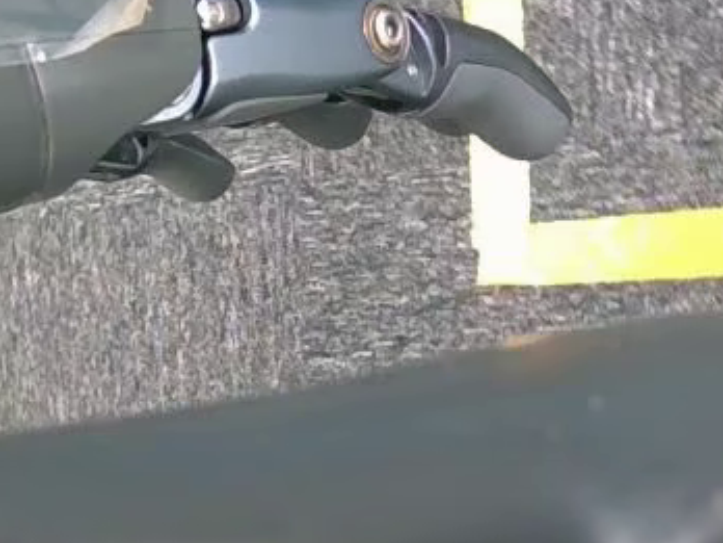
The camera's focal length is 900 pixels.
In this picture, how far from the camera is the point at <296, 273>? Estimated at 31.6 centimeters.
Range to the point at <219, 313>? Somewhere near 32.9 centimeters.
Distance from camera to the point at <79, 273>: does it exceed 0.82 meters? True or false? False.
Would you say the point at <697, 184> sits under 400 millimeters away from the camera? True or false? True.
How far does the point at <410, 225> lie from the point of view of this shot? That's 29.7 centimeters.
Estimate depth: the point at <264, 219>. Approximately 32.2 centimeters.
